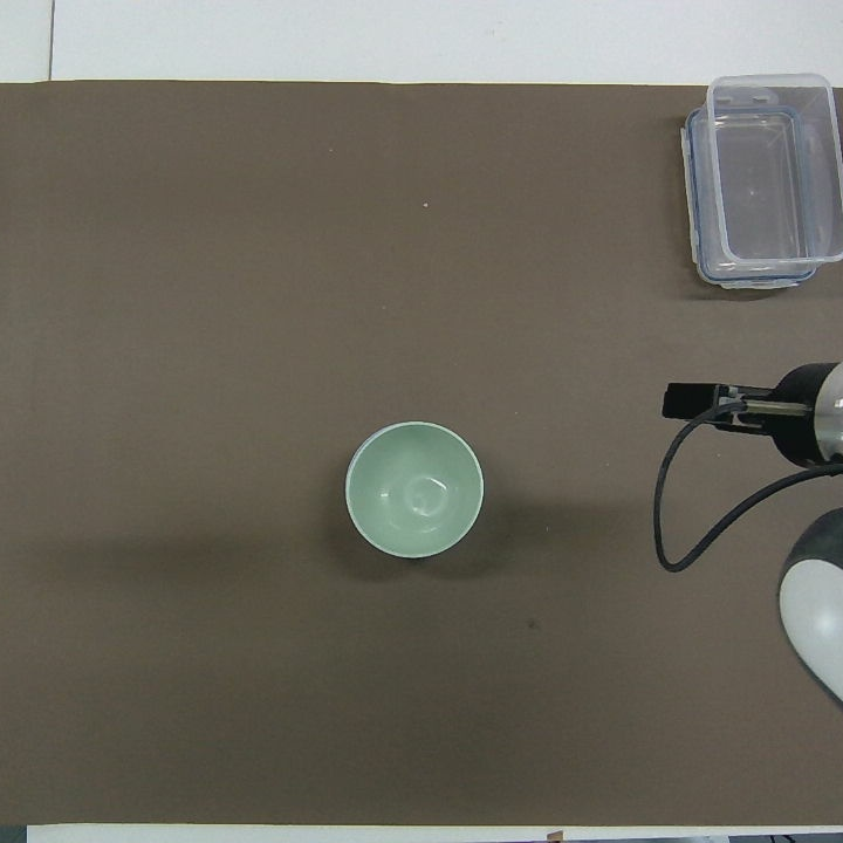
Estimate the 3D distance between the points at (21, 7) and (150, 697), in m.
0.783
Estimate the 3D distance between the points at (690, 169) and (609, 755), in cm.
62.7
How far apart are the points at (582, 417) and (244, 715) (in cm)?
46.9
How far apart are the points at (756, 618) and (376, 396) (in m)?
0.461
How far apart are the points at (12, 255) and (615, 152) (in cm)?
67.4
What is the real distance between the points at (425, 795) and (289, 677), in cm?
18.2
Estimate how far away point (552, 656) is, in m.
0.832
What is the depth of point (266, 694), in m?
0.826
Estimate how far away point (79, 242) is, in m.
0.882
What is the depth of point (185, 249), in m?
0.883
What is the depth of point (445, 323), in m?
0.872
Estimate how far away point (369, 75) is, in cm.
90.6
